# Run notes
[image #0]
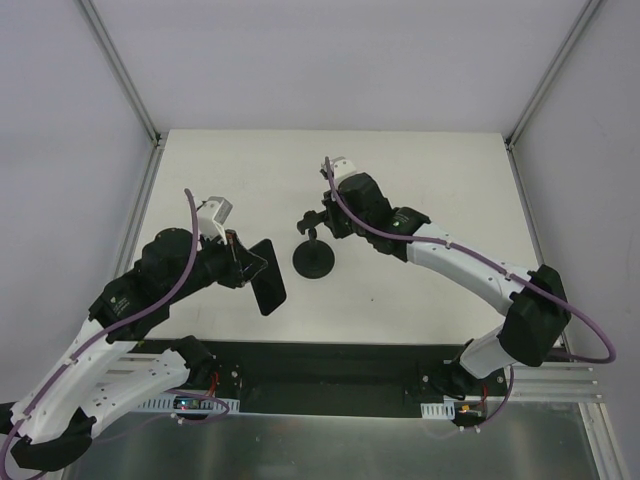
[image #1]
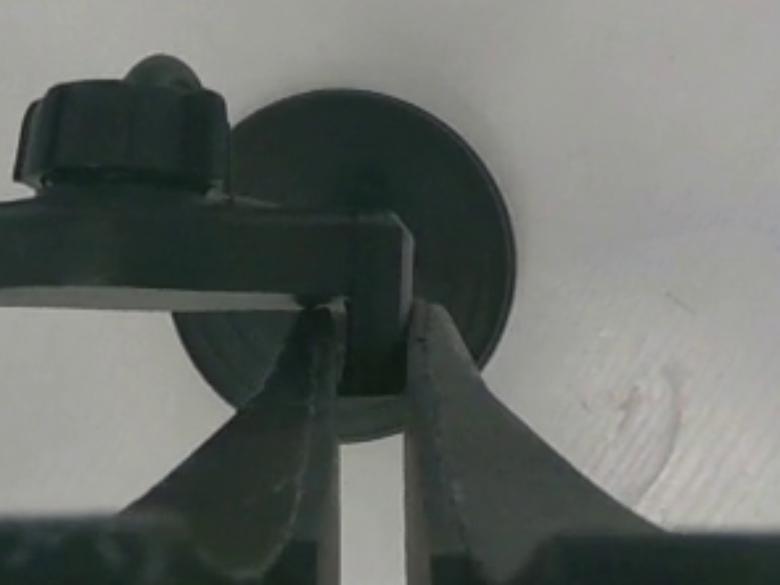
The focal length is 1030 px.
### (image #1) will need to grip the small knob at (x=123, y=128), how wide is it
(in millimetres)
15 millimeters.

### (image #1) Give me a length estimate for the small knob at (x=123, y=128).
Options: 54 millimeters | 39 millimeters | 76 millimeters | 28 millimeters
28 millimeters

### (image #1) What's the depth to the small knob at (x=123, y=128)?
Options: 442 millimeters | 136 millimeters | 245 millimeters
136 millimeters

